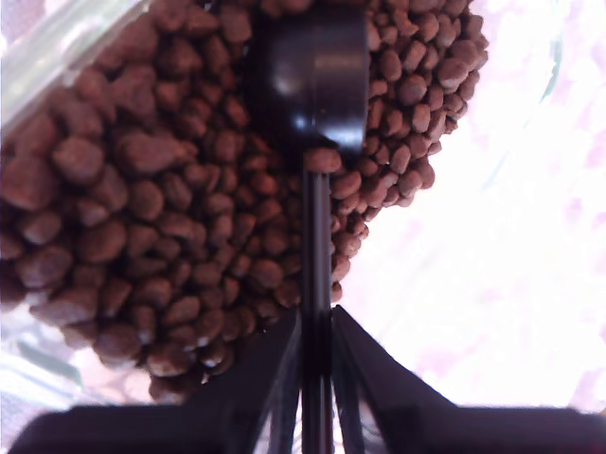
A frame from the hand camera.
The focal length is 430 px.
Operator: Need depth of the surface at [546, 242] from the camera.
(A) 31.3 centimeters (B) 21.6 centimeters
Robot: (A) 31.3 centimeters
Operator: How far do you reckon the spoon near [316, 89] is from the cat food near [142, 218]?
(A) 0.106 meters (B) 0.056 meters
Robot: (B) 0.056 meters
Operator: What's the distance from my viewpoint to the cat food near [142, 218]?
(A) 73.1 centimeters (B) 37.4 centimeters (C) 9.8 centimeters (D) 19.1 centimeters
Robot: (C) 9.8 centimeters
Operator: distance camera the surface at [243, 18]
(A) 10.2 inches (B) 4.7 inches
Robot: (B) 4.7 inches
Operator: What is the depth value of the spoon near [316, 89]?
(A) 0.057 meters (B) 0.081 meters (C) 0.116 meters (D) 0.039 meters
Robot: (C) 0.116 meters
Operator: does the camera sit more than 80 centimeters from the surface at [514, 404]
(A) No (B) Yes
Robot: (A) No
